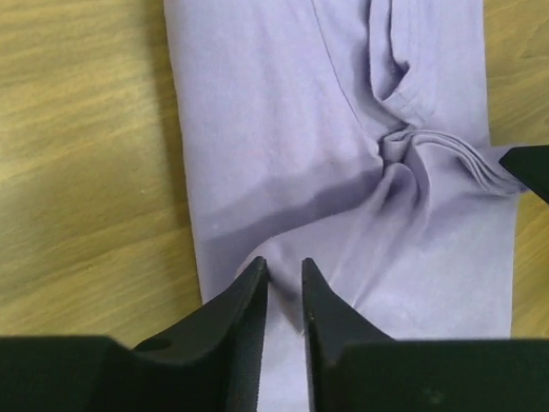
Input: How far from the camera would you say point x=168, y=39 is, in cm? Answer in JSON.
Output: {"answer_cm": 17}
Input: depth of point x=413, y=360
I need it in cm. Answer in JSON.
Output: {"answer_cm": 3}
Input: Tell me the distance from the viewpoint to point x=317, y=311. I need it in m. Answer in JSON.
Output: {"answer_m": 0.09}
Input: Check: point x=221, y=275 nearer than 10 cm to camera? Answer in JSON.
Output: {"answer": false}
